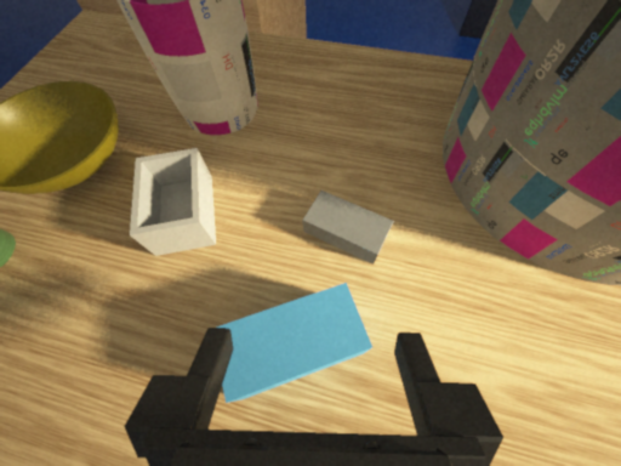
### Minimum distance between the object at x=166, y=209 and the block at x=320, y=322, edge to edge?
approximately 3.2 inches

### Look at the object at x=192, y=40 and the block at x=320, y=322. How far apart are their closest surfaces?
approximately 7.8 inches

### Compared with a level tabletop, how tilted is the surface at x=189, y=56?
approximately 89°

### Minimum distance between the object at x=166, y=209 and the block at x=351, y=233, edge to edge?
approximately 3.0 inches

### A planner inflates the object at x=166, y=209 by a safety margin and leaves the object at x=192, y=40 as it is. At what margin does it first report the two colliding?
approximately 2.0 inches

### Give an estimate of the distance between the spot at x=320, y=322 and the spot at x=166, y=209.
approximately 7.0 inches

